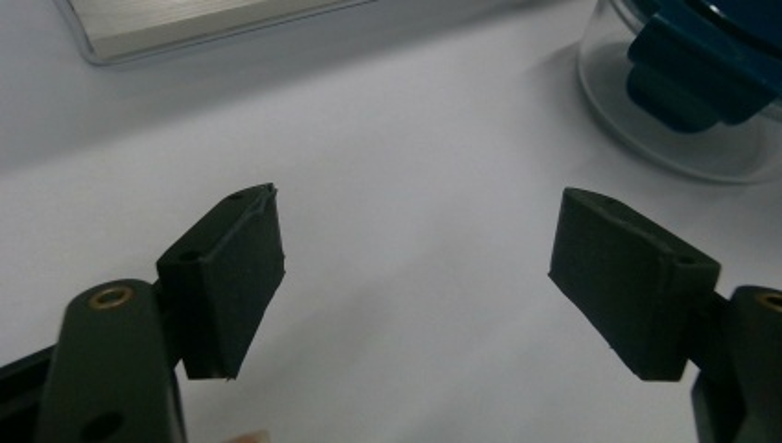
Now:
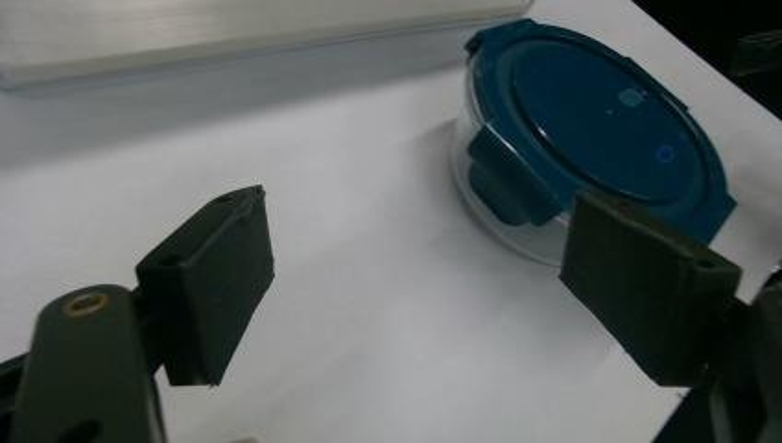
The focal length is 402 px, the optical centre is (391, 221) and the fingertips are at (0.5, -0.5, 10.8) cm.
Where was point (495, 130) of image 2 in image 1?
[666, 19]
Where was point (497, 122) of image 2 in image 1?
[664, 11]
